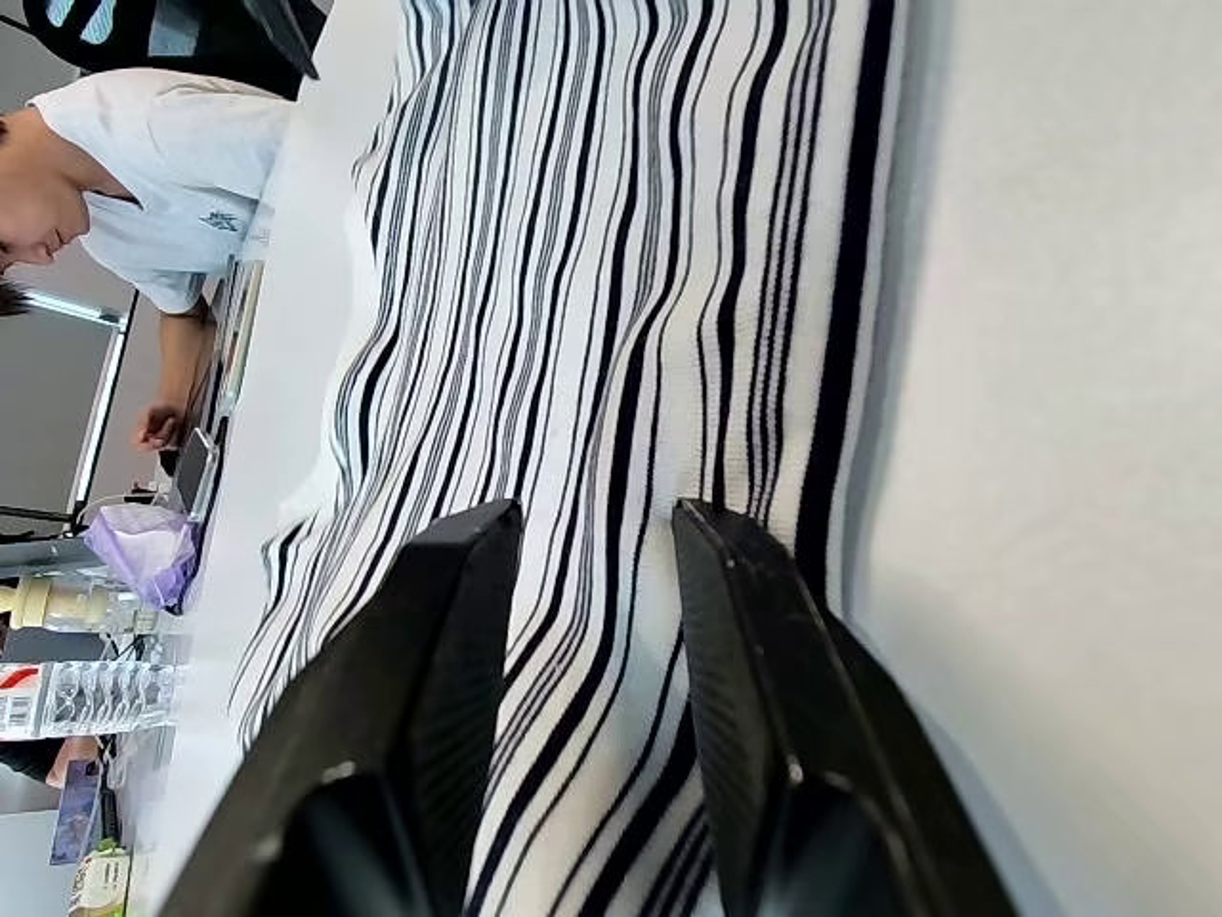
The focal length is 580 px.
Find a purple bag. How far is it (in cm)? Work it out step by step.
Pixel: (138, 543)
Endpoints: (126, 584), (158, 507)
Size in the image = sqrt((158 - 126)^2 + (584 - 507)^2) = 83 px
True size ≈ 8.6 cm
Distance = focal length * true size / size in the image = 580 * 8.6 / 83 = 60.1 cm
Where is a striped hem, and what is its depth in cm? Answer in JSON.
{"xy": [631, 344], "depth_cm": 12.4}
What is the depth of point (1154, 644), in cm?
6.0
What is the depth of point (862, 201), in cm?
9.0
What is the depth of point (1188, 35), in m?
0.07
